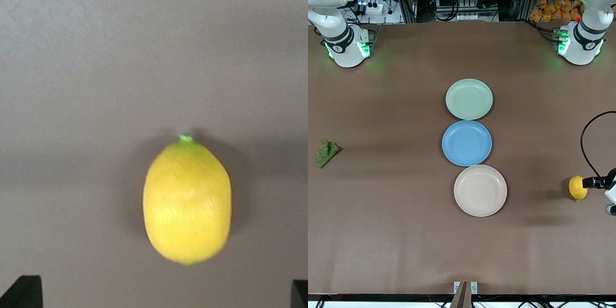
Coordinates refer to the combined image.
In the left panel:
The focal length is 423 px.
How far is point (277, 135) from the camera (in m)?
0.323
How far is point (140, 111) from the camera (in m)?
0.317
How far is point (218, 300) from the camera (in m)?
0.360
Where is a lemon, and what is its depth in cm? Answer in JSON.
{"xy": [187, 202], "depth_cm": 27.5}
